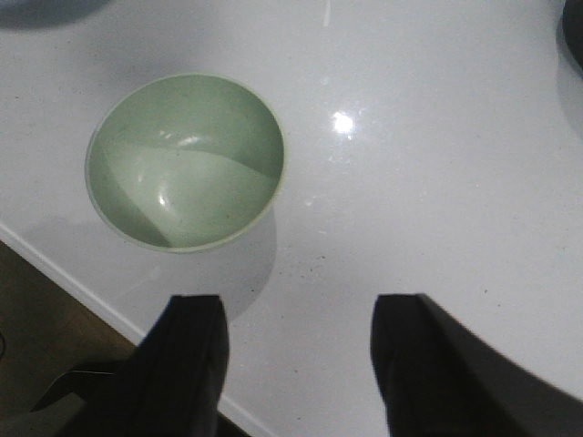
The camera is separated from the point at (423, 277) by 13.1 inches.
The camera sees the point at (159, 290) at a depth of 12.9 inches.
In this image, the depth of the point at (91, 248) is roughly 13.4 inches.
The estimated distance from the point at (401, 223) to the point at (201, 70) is 8.6 inches.
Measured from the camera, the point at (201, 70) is 15.7 inches away.
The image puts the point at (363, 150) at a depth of 14.6 inches.
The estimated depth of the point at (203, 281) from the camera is 13.0 inches.
